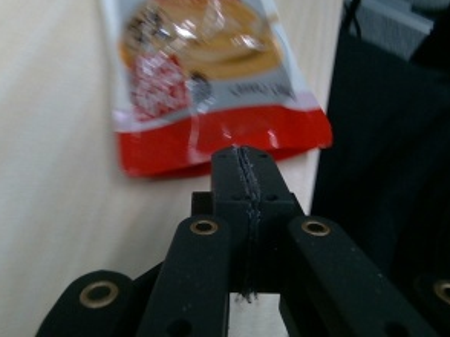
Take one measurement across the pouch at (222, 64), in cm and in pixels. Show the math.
Physical span ~ 8.9 cm
Endpoints: (112, 76), (292, 57)
Apparent span = sqrt((292 - 112)**2 + (76 - 57)**2) = 181 px
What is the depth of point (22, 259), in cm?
11.7
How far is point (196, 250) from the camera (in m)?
0.06
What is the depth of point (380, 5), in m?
1.18
